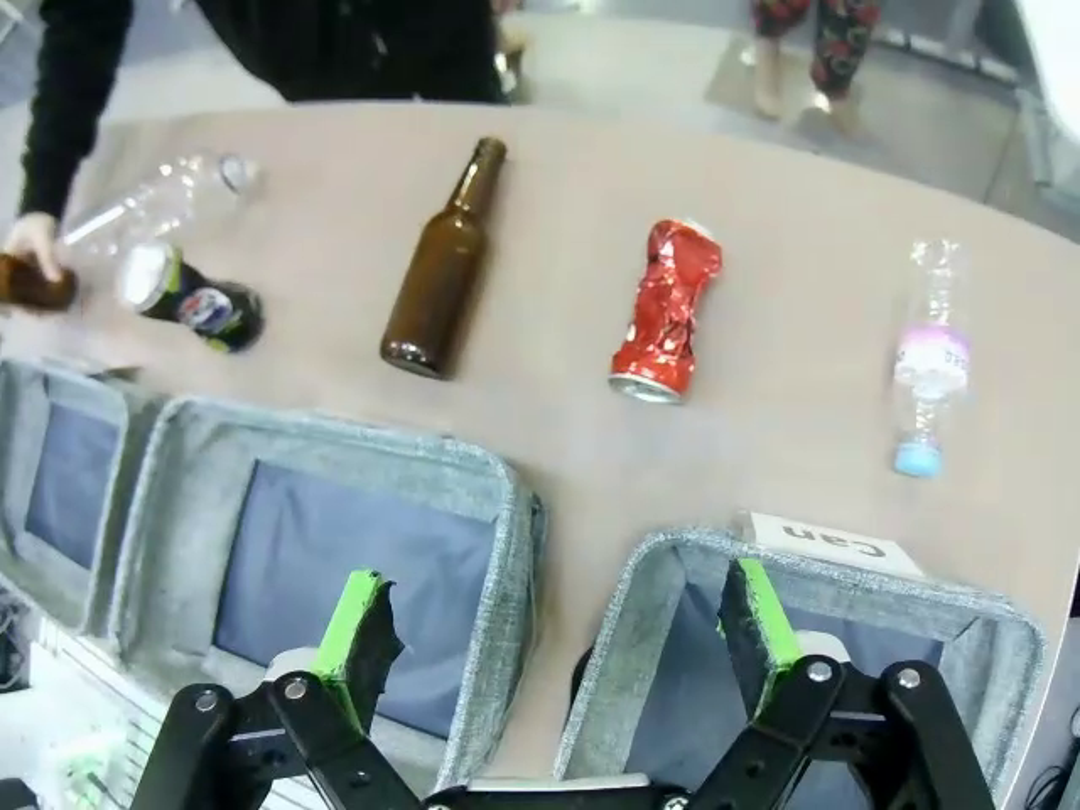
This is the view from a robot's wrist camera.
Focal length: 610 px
Q1. How far should the jaws open to grab the brown bottle, in inches? Answer in a sentence.
A1. A gripper closing on the brown bottle needs an opening of about 2.0 inches.

Q2. Along the viewing direction, how far away is the black can seen at (191, 296), in inches? Answer in a sentence.
A2. Seen from the camera, the black can seen at (191, 296) lies at a depth of 16.5 inches.

Q3. What's the distance from my viewpoint to the red can seen at (667, 311), in inches? Answer in a sentence.
A3. The distance from the camera to the red can seen at (667, 311) is 15.5 inches.

